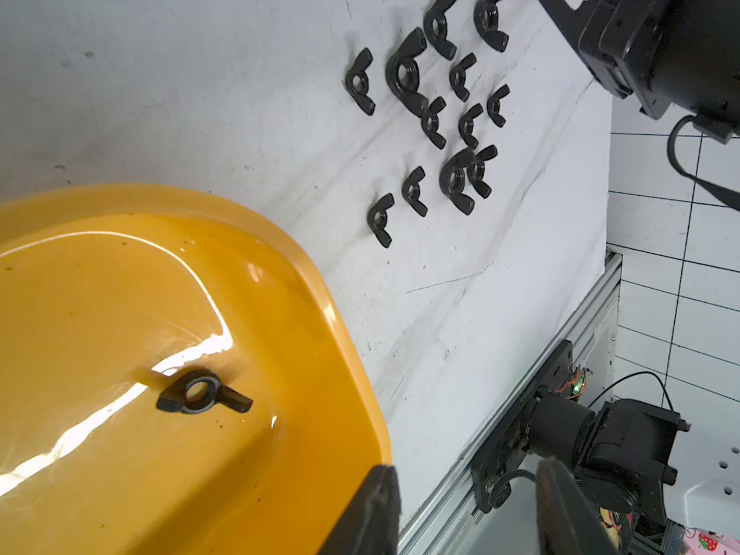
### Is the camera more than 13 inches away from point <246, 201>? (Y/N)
N.

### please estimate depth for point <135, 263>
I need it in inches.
6 inches.

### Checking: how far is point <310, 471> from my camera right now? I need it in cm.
18 centimeters.

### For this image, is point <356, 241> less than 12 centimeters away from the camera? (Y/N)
N.

